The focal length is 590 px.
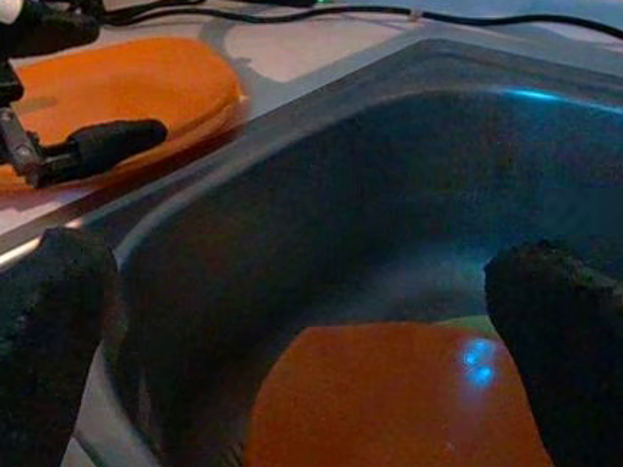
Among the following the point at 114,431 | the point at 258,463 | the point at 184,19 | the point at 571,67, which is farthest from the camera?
the point at 184,19

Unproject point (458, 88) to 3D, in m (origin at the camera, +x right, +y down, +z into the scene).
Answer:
(0.104, -0.103, 0.419)

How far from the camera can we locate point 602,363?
0.256 ft

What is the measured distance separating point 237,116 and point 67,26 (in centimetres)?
16.4

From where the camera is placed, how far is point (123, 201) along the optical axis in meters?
0.31

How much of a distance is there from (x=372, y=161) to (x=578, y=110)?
0.454 ft

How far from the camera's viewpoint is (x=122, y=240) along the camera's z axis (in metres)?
0.29

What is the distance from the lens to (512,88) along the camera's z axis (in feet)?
1.35

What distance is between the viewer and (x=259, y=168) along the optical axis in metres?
0.36

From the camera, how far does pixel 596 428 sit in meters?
0.08

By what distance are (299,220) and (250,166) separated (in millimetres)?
61

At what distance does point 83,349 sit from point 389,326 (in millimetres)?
301

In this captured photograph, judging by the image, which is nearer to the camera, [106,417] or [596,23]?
[106,417]

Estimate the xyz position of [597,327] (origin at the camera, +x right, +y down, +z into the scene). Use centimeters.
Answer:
(3.7, 1.2, 7.9)

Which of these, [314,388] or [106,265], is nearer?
[106,265]

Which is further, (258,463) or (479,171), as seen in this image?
(479,171)

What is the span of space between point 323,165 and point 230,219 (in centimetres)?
8.2

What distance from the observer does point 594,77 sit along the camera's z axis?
40.6cm

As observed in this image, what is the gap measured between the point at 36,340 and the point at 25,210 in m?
0.27

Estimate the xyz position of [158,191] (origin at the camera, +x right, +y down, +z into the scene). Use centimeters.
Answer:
(-8.5, -2.3, 31.7)

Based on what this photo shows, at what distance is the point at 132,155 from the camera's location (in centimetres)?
30.2

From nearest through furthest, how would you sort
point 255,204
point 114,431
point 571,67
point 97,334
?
point 97,334
point 114,431
point 255,204
point 571,67

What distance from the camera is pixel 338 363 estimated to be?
0.35 meters
